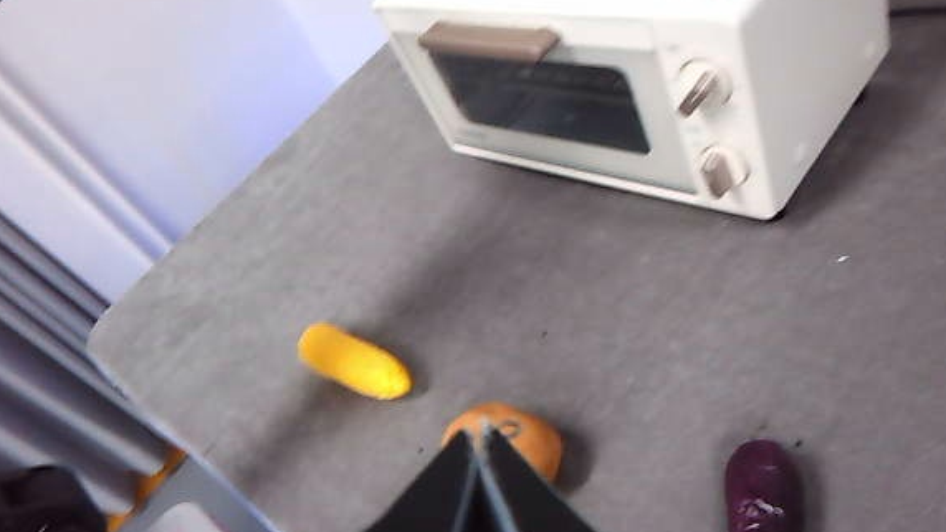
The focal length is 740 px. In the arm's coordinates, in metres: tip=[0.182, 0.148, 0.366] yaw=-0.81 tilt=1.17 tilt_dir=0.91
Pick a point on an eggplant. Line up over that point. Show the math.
Eggplant: at (761, 509)
Going straight down, the gripper lands: below the image
Offset right in the image ≈ 0.061 m
Offset up in the image ≈ 0.139 m
Image right, in the arm's axes = (cos(yaw), sin(yaw)) = (cos(-0.81), sin(-0.81)) = (0.689, -0.724)
Image up, in the arm's axes = (-sin(yaw), cos(yaw)) = (0.724, 0.689)
Move = offset right × image right + offset up × image up = 0.061 × (0.689, -0.724) + 0.139 × (0.724, 0.689) = (0.143, 0.052) m
New position = tip + move = (0.182, 0.148) + (0.143, 0.052) = (0.325, 0.200) m
Length of the move = √(0.143² + 0.052²) = 0.152 m
Lined up to begin with (within 0.02 m)? 0.152 ≥ 0.02, so no
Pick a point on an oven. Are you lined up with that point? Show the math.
Oven: at (640, 48)
Going straight down, the gripper lands: below the image
Offset right in the image ≈ 0.060 m
Offset up in the image ≈ 0.407 m
Image right, in the arm's axes = (cos(yaw), sin(yaw)) = (cos(-0.81), sin(-0.81)) = (0.689, -0.724)
Image up, in the arm's axes = (-sin(yaw), cos(yaw)) = (0.724, 0.689)
Move = offset right × image right + offset up × image up = 0.060 × (0.689, -0.724) + 0.407 × (0.724, 0.689) = (0.336, 0.237) m
New position = tip + move = (0.182, 0.148) + (0.336, 0.237) = (0.518, 0.385) m
Length of the move = √(0.336² + 0.237²) = 0.411 m
Lined up (within 0.02 m)? 0.411 ≥ 0.02, so no
